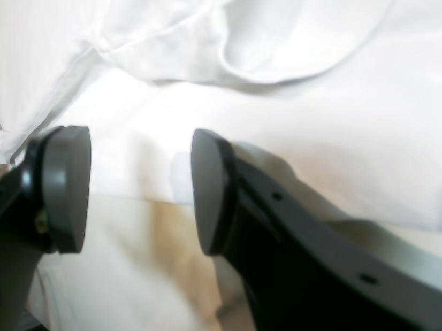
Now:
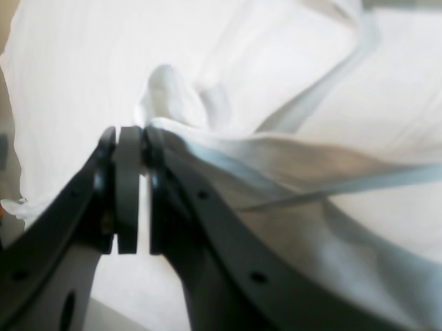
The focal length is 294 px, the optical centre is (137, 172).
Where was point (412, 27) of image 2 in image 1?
out of view
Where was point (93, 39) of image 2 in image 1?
out of view
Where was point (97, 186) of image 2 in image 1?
on the gripper
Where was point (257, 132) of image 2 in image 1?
out of view
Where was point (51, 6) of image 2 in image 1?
out of view
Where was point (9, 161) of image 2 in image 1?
out of view
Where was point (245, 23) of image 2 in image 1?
out of view
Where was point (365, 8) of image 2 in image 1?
out of view
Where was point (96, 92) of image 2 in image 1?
out of view
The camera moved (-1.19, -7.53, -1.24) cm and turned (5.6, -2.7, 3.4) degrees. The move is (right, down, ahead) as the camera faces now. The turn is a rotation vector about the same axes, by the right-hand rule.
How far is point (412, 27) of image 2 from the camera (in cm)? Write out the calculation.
Same point in image 1: out of view, so can't triangulate
Estimated depth ≈ 8.6 cm
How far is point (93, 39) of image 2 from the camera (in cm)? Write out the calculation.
Same point in image 1: out of view, so can't triangulate
Estimated depth ≈ 24.7 cm
